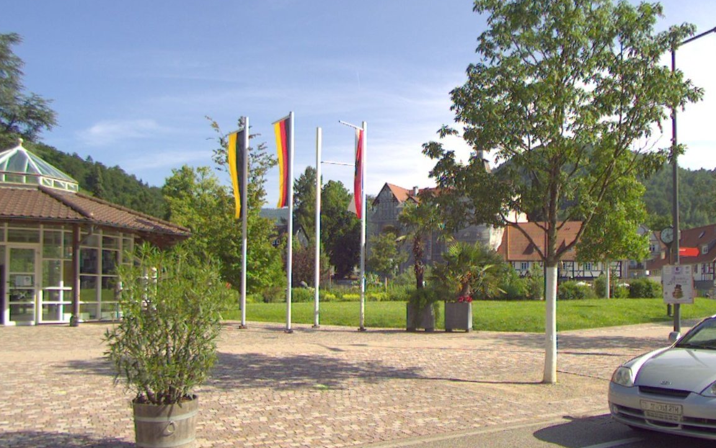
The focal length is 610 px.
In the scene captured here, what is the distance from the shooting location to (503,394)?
28.6ft

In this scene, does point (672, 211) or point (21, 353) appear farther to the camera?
point (672, 211)

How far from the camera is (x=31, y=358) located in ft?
36.3

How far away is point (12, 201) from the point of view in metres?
19.3

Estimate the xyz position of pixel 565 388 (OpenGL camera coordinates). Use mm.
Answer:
(3229, -2451, -9252)

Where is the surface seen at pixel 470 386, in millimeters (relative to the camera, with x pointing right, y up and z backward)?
(1724, -2372, -9089)

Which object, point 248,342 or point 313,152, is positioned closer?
point 248,342

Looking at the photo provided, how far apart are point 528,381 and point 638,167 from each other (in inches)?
151

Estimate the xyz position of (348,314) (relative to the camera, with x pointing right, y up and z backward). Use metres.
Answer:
(-0.40, -3.54, -24.42)

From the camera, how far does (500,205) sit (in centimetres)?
1132

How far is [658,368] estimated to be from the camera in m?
6.24

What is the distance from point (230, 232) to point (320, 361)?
1954cm

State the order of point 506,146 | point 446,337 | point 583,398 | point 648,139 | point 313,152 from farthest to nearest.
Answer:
point 313,152, point 446,337, point 506,146, point 648,139, point 583,398

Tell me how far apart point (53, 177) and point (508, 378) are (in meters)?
19.8

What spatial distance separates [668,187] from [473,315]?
9.30 metres

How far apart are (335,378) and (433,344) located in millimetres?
5383

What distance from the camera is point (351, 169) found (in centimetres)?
2181

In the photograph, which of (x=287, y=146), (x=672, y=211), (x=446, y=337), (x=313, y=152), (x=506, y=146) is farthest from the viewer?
(x=313, y=152)

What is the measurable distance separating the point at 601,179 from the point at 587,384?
10.6ft

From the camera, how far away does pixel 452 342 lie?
14.7 meters

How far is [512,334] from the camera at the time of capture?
1745 centimetres

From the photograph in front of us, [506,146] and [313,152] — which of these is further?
[313,152]

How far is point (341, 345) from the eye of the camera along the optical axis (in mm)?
13887
